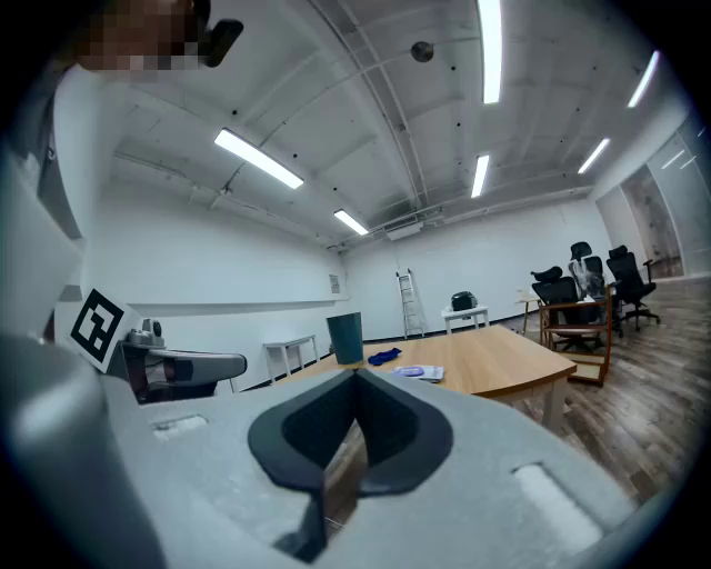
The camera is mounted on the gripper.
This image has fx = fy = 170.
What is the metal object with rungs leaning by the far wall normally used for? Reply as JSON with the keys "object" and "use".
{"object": "ladder", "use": "climbing up to reach high places"}
which one is more distant point (442, 278) or point (344, 259)
I'd go with point (344, 259).
Depth-wise, the pack at (418, 373) or point (414, 210): which comes first?
The pack at (418, 373) is in front.
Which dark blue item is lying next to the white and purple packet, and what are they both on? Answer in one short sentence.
A small dark blue crumpled item is next to the packet on the wooden table.
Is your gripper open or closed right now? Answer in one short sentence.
Your gripper is closed, with the tips of its dark fingers meeting.
How far away does point (369, 249) sit from the point where this was shot?
About 504 centimetres.
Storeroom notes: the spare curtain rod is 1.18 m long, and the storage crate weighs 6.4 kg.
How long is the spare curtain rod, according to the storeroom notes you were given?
1.18 m long
